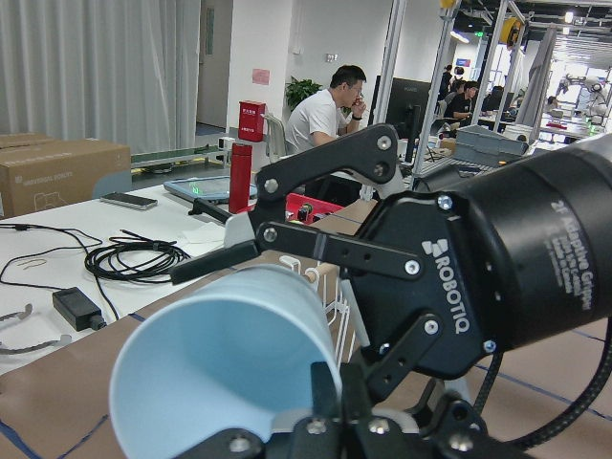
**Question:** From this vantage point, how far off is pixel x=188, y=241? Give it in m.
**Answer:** 1.173m

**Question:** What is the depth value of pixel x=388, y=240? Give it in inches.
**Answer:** 7.1in

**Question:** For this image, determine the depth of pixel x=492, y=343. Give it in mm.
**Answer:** 185mm

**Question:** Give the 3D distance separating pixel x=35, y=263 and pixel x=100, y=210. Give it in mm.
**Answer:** 359mm

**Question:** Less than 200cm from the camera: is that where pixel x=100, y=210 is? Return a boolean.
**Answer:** true

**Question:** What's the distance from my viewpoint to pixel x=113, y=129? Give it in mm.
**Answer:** 3858mm

